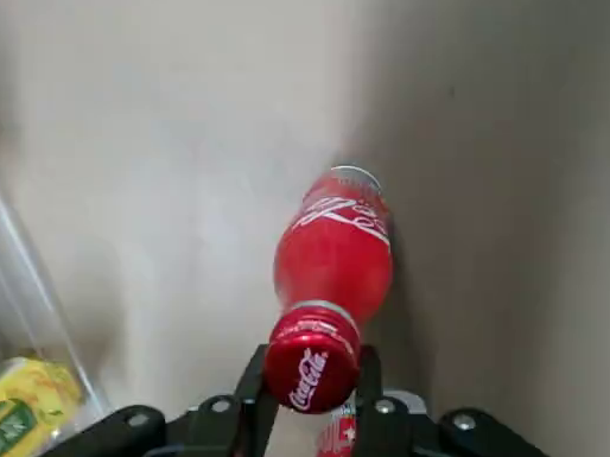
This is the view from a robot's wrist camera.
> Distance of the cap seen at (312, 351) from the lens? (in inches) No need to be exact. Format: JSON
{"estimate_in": 5}
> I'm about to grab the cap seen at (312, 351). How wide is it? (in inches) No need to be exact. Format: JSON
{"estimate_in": 1}
